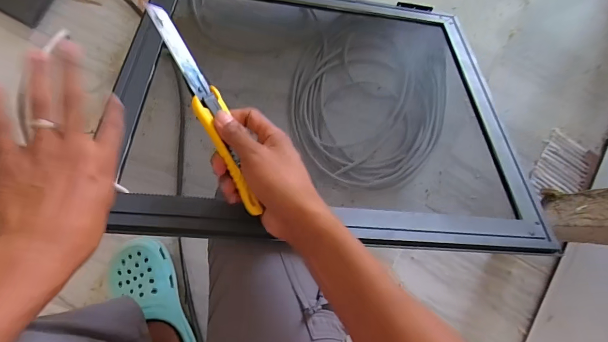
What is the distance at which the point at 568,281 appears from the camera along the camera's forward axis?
28.96 inches

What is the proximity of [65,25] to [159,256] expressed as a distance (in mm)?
468

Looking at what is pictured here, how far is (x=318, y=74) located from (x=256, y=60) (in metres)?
0.124

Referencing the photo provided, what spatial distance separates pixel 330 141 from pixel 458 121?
0.252 metres

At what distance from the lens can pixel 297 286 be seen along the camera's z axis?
1.227 ft

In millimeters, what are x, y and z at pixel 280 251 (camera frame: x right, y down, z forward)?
(-26, 86, 379)

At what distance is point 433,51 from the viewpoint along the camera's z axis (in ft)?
2.225

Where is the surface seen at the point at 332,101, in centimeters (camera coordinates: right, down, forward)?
(5.4, -13.3, 67.6)

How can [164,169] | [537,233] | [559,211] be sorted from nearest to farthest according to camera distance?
[537,233], [559,211], [164,169]

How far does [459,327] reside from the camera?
693mm

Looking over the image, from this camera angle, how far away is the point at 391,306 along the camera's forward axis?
276 millimetres

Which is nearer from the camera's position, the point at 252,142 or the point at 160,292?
the point at 252,142

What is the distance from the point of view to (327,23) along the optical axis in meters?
0.682

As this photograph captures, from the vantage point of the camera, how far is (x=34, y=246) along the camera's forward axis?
243 mm

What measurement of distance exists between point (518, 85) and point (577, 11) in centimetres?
25.2

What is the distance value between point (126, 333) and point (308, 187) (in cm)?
36.4

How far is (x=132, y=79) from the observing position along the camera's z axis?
0.462 metres

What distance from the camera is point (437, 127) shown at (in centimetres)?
68.2

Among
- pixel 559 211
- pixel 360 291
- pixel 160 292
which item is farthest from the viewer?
pixel 160 292

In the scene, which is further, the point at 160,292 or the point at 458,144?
the point at 458,144

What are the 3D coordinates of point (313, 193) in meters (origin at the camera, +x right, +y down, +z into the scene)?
(0.009, 0.019, 0.304)

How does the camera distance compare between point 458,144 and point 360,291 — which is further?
point 458,144

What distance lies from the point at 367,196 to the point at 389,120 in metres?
0.154
